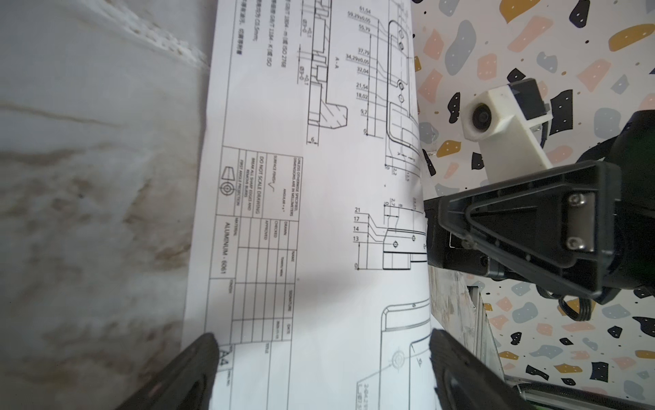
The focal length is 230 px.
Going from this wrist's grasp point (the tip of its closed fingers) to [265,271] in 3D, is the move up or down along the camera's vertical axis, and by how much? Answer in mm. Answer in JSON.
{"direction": "up", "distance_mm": 26}

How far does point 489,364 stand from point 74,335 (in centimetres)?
63.6

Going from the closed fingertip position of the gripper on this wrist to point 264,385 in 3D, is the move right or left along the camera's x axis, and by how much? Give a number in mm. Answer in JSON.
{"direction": "left", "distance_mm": 25}

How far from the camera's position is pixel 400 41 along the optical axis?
16.8 centimetres

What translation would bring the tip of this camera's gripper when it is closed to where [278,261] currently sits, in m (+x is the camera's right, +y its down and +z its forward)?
(-0.021, -0.030, 0.020)

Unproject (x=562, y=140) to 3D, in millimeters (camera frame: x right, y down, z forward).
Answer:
(351, -102, 335)

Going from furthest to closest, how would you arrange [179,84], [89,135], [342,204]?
1. [342,204]
2. [179,84]
3. [89,135]

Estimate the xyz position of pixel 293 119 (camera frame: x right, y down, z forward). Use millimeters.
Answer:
(-16, -50, 128)

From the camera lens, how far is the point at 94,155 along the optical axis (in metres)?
0.079

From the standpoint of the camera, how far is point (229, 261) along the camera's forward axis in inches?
4.14

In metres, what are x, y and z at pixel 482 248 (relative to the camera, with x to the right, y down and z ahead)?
(0.084, 0.016, 0.119)

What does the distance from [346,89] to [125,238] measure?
13.1cm

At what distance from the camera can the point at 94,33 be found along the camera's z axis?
0.084 metres

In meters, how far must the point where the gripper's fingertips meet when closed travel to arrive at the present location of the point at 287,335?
0.024

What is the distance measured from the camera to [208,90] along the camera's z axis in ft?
0.367

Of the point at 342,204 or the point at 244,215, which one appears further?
the point at 342,204

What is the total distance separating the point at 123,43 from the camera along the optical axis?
3.56 inches

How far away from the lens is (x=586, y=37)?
0.927ft

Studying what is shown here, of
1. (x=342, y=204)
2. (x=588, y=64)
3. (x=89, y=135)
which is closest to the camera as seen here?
(x=89, y=135)

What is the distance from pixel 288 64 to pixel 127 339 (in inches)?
5.47

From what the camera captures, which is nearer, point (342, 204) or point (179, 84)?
point (179, 84)

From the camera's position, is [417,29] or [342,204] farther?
[417,29]

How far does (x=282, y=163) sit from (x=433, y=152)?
384mm

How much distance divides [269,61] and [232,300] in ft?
0.387

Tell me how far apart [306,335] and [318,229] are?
0.050m

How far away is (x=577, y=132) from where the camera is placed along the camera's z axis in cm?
32.5

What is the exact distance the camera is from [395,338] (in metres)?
0.134
